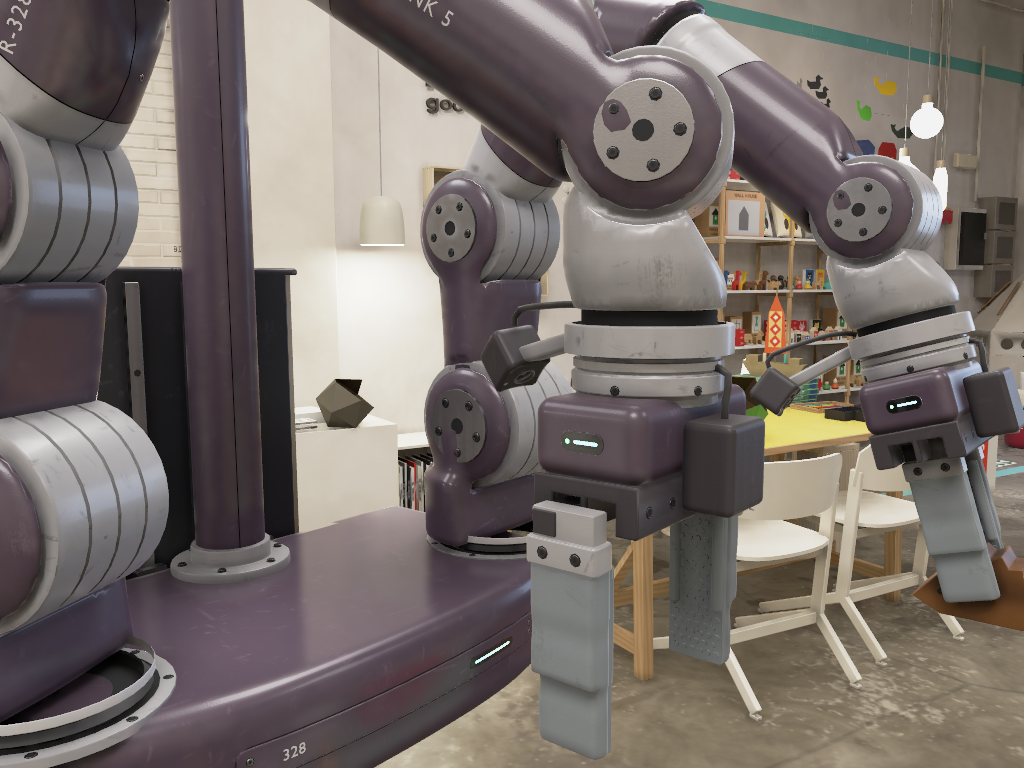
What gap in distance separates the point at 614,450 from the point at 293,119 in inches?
165.51

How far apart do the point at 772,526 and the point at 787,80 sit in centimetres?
262.7

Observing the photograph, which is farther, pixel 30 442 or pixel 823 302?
pixel 823 302

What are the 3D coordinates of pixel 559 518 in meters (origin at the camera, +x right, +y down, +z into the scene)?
(0.018, 0.050, 0.316)

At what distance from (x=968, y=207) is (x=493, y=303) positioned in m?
8.448

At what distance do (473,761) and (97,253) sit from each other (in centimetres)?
221.6

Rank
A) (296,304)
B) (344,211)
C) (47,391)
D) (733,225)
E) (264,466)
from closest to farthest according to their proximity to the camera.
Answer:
(47,391) < (264,466) < (296,304) < (344,211) < (733,225)

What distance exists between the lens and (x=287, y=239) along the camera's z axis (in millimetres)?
4192

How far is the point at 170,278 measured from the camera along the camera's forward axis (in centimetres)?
66.2

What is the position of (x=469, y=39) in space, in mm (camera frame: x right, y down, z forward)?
(-16, -132, 327)

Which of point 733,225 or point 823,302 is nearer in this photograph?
point 733,225

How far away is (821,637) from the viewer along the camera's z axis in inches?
124.42

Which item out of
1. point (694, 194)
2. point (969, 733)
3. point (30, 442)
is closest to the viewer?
point (694, 194)

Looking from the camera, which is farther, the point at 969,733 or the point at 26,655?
the point at 969,733

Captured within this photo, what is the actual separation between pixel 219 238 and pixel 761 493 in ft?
1.461

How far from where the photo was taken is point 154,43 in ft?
1.348

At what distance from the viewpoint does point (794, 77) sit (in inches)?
256.02

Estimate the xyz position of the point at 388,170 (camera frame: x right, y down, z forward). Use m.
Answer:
(-0.672, -1.161, 4.631)

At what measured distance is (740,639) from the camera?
273.3 cm

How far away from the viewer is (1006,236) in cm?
790.4

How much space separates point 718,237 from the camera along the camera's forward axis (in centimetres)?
579.3

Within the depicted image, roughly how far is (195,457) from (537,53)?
1.466 ft

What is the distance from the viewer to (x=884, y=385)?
0.486 metres
